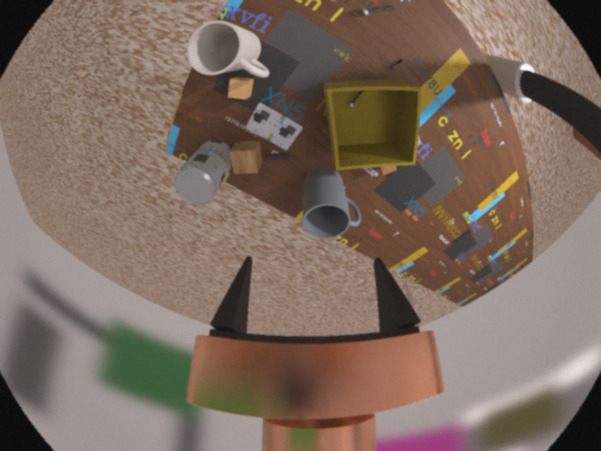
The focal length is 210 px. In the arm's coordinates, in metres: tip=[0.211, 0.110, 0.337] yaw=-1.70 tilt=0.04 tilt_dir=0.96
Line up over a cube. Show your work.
Cube: pixel (240, 87)
Going straight down, the gripper lands at: (311, 119)
Error right in the picture ≈ -0.107 m
Error up in the picture ≈ 0.063 m
Picture right, in the arm's axes = (cos(yaw), sin(yaw)) = (cos(-1.70), sin(-1.70)) = (-0.129, -0.992)
Picture up, in the arm's axes = (-sin(yaw), cos(yaw)) = (0.992, -0.129)
Move = error right · picture right + error up · picture up = -0.107 · (-0.129, -0.992) + 0.063 · (0.992, -0.129) = (0.076, 0.098) m
Goal = tip + move = (0.211, 0.110) + (0.076, 0.098) = (0.287, 0.208) m
Length of the move = √(0.076² + 0.098²) = 0.124 m
Lined up before moving (within 0.02 m)? 0.124 ≥ 0.02, so no
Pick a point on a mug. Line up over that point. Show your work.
Mug: pixel (327, 194)
Going straight down, the gripper lands at: (311, 119)
Error right in the picture ≈ 0.028 m
Error up in the picture ≈ -0.092 m
Picture right, in the arm's axes = (cos(yaw), sin(yaw)) = (cos(-1.70), sin(-1.70)) = (-0.129, -0.992)
Picture up, in the arm's axes = (-sin(yaw), cos(yaw)) = (0.992, -0.129)
Move = error right · picture right + error up · picture up = 0.028 · (-0.129, -0.992) + (-0.092) · (0.992, -0.129) = (-0.095, -0.016) m
Goal = tip + move = (0.211, 0.110) + (-0.095, -0.016) = (0.116, 0.094) m
Length of the move = √((-0.095)² + (-0.016)²) = 0.096 m
Lined up before moving (within 0.02 m)? 0.096 ≥ 0.02, so no
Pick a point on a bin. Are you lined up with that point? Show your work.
Bin: pixel (373, 122)
Going straight down, the gripper lands at: (311, 119)
Error right in the picture ≈ 0.105 m
Error up in the picture ≈ 0.007 m
Picture right, in the arm's axes = (cos(yaw), sin(yaw)) = (cos(-1.70), sin(-1.70)) = (-0.129, -0.992)
Picture up, in the arm's axes = (-sin(yaw), cos(yaw)) = (0.992, -0.129)
Move = error right · picture right + error up · picture up = 0.105 · (-0.129, -0.992) + 0.007 · (0.992, -0.129) = (-0.007, -0.105) m
Goal = tip + move = (0.211, 0.110) + (-0.007, -0.105) = (0.204, 0.005) m
Length of the move = √((-0.007)² + (-0.105)²) = 0.105 m
Lined up (within 0.02 m)? 0.105 ≥ 0.02, so no
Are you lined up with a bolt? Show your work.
Bolt: pixel (355, 99)
Going straight down, the gripper lands at: (311, 119)
Error right in the picture ≈ 0.067 m
Error up in the picture ≈ 0.045 m
Picture right, in the arm's axes = (cos(yaw), sin(yaw)) = (cos(-1.70), sin(-1.70)) = (-0.129, -0.992)
Picture up, in the arm's axes = (-sin(yaw), cos(yaw)) = (0.992, -0.129)
Move = error right · picture right + error up · picture up = 0.067 · (-0.129, -0.992) + 0.045 · (0.992, -0.129) = (0.036, -0.072) m
Goal = tip + move = (0.211, 0.110) + (0.036, -0.072) = (0.247, 0.038) m
Length of the move = √(0.036² + (-0.072)²) = 0.080 m
Lined up (within 0.02 m)? 0.080 ≥ 0.02, so no
